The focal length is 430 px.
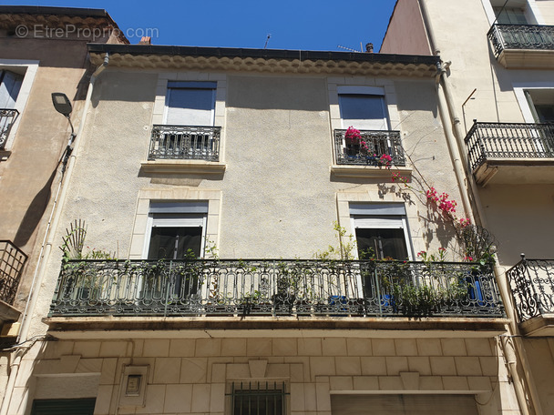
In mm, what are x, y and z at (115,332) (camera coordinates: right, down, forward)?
(-2484, 1924, 6594)

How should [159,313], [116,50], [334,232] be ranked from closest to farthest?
[159,313] → [334,232] → [116,50]

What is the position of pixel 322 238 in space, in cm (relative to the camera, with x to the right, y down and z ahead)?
(85, 59, 805)

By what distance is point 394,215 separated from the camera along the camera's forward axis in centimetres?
848

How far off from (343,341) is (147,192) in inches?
181

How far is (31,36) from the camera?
10.2m

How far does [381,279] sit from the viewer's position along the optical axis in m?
7.21

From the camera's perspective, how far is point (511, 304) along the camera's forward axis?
743 cm

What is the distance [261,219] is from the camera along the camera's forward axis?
8.22 m

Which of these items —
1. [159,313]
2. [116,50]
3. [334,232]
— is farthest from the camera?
[116,50]

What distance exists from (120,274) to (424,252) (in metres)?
5.20

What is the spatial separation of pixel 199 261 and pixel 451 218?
4875mm

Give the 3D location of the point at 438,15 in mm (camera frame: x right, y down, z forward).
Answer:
(4147, -4942, 11008)

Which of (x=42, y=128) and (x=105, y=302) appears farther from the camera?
(x=42, y=128)

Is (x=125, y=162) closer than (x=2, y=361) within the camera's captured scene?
No

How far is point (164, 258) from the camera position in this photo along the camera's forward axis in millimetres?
7438

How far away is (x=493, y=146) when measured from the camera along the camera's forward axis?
8977 mm

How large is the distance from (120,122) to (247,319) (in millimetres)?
5258

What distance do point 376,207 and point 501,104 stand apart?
4070 mm

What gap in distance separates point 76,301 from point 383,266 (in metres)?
5.00

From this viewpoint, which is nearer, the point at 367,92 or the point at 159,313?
the point at 159,313

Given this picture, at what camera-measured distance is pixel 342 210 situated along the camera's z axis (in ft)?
27.3

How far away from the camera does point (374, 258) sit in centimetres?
796
